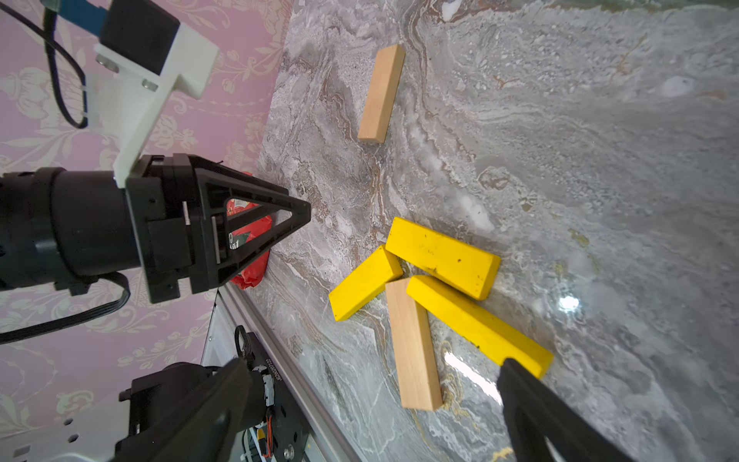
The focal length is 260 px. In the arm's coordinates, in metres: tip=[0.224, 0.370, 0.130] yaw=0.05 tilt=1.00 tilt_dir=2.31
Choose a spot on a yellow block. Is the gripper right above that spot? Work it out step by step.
Yellow block: pixel (499, 340)
Going straight down, the gripper lands at: (473, 344)
Error right in the picture ~ 0.014 m
Error up in the picture ~ 0.004 m
Picture right, in the arm's axes = (cos(yaw), sin(yaw)) = (cos(0.05), sin(0.05)) = (0.999, 0.050)
Picture up, in the arm's axes = (-sin(yaw), cos(yaw)) = (-0.050, 0.999)
Move = error right * picture right + error up * picture up = 0.014 * (0.999, 0.050) + 0.004 * (-0.050, 0.999) = (0.014, 0.005) m
New position = tip + move = (0.224, 0.370) + (0.014, 0.005) = (0.238, 0.375) m
Distance to move = sqrt(0.014**2 + 0.005**2) = 0.015 m
Lined up (within 0.02 m)? 0.015 < 0.02, so yes
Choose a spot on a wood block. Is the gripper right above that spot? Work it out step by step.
Wood block: pixel (378, 270)
Going straight down, the gripper lands at: (473, 344)
Error right in the picture ~ -0.089 m
Error up in the picture ~ 0.047 m
Picture right, in the arm's axes = (cos(yaw), sin(yaw)) = (cos(0.05), sin(0.05)) = (0.999, 0.050)
Picture up, in the arm's axes = (-sin(yaw), cos(yaw)) = (-0.050, 0.999)
Move = error right * picture right + error up * picture up = -0.089 * (0.999, 0.050) + 0.047 * (-0.050, 0.999) = (-0.091, 0.043) m
New position = tip + move = (0.224, 0.370) + (-0.091, 0.043) = (0.133, 0.413) m
Distance to move = sqrt((-0.091)**2 + 0.043**2) = 0.101 m
Lined up (within 0.02 m)? 0.101 >= 0.02, so no
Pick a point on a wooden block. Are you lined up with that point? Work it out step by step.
Wooden block: pixel (388, 61)
Going straight down, the gripper lands at: (473, 344)
Error right in the picture ~ -0.067 m
Error up in the picture ~ 0.241 m
Picture right, in the arm's axes = (cos(yaw), sin(yaw)) = (cos(0.05), sin(0.05)) = (0.999, 0.050)
Picture up, in the arm's axes = (-sin(yaw), cos(yaw)) = (-0.050, 0.999)
Move = error right * picture right + error up * picture up = -0.067 * (0.999, 0.050) + 0.241 * (-0.050, 0.999) = (-0.079, 0.237) m
New position = tip + move = (0.224, 0.370) + (-0.079, 0.237) = (0.145, 0.607) m
Distance to move = sqrt((-0.079)**2 + 0.237**2) = 0.250 m
Lined up (within 0.02 m)? 0.250 >= 0.02, so no
